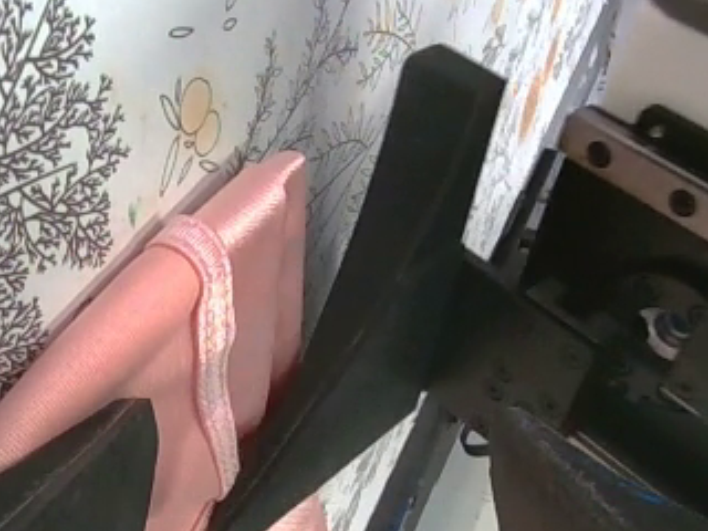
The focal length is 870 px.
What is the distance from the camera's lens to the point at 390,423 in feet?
0.758

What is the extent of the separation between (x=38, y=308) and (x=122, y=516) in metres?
0.035

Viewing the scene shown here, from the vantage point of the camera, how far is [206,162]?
158 millimetres

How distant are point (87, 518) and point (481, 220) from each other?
0.350 meters

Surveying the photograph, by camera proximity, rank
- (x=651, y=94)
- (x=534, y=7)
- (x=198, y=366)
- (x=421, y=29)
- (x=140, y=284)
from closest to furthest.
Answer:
(x=140, y=284) < (x=198, y=366) < (x=651, y=94) < (x=421, y=29) < (x=534, y=7)

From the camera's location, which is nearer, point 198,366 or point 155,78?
point 155,78

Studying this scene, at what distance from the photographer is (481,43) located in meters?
0.332

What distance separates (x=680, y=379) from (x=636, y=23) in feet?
0.237

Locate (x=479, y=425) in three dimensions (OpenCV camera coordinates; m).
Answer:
(0.034, 0.043, 0.233)

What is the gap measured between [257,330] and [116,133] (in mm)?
57

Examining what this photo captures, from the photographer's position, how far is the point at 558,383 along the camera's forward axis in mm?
208

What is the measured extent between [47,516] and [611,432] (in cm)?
16.1

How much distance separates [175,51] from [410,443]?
31.7 cm

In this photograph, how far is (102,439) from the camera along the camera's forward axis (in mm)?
121

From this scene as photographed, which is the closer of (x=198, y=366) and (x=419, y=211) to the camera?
(x=198, y=366)

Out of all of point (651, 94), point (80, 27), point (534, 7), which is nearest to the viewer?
point (80, 27)

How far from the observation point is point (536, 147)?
541mm

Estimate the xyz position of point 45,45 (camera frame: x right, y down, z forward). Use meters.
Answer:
(-0.039, -0.028, 0.110)

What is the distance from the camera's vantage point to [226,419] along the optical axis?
6.80 inches

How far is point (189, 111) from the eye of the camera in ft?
0.483

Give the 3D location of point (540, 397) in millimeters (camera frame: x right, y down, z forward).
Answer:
(46, 32, 213)

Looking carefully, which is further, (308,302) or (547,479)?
(308,302)

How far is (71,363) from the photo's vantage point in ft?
0.410
